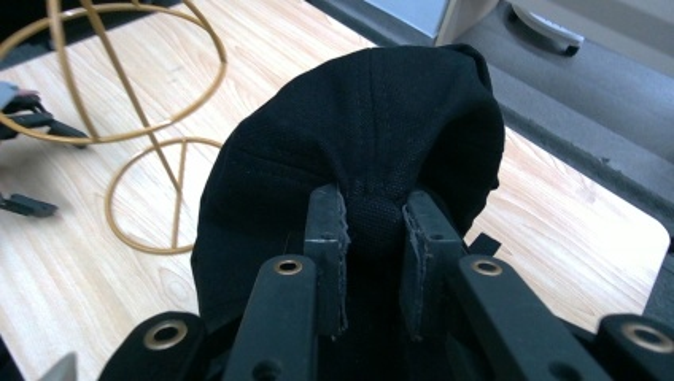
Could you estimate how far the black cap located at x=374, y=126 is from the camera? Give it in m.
It's about 0.110 metres away.
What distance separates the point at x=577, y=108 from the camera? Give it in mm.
Its depth is about 1464 millimetres.
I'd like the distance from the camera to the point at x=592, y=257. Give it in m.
The point at x=592, y=257 sits about 0.402 metres away.
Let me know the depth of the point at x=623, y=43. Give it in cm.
Roughly 110.5 centimetres.
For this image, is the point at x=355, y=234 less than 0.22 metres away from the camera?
Yes
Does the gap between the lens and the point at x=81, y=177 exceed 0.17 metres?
Yes
